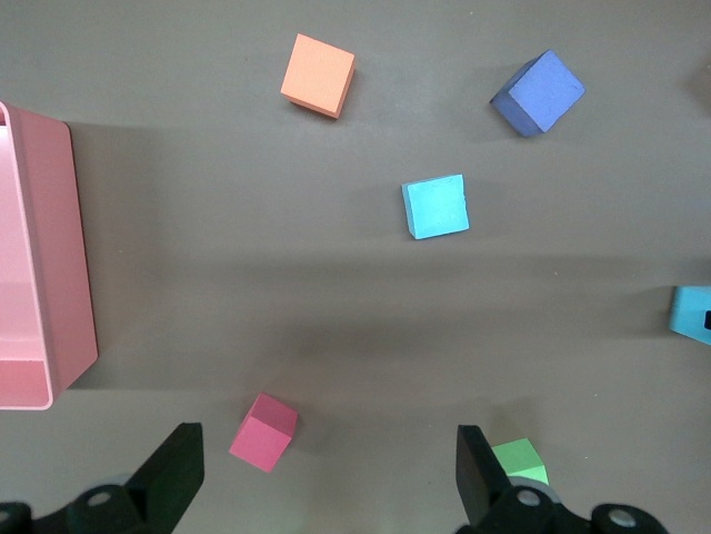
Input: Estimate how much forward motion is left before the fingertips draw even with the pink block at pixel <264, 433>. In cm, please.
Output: about 34.9 cm
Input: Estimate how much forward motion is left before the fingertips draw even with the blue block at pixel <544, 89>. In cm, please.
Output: about 29.5 cm
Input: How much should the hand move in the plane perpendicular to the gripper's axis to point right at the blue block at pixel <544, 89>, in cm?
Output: right: 20.0 cm, up: 22.4 cm
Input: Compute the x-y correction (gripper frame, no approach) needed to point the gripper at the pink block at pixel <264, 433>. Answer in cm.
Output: left: 10.6 cm, down: 16.7 cm
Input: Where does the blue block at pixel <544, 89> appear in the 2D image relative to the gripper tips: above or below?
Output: above
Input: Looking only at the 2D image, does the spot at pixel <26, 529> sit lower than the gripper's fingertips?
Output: yes
